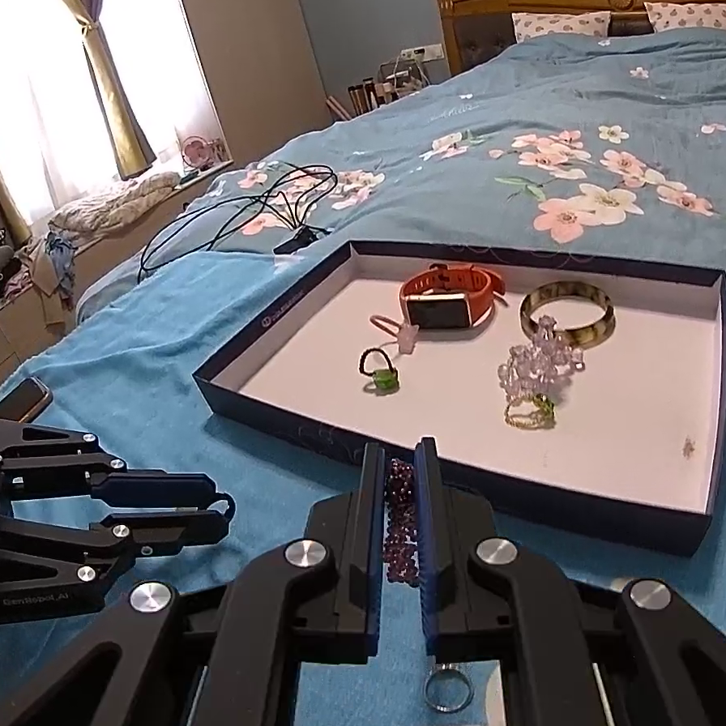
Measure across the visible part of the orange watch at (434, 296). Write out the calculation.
Real size ≈ 6.3 cm
Edges: (400, 296), (494, 296)
Size in pixels = 494 - 400 = 94 px
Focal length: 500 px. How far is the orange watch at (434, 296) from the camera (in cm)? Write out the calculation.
Distance from the camera = focal length × real size / size in pixels = 500 × 6.3 / 94 = 33.5 cm
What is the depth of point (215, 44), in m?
2.148
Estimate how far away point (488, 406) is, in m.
0.267
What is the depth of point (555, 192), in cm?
58.9
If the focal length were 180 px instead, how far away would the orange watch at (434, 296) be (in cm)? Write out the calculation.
Distance from the camera = focal length × real size / size in pixels = 180 × 6.3 / 94 = 12.1 cm
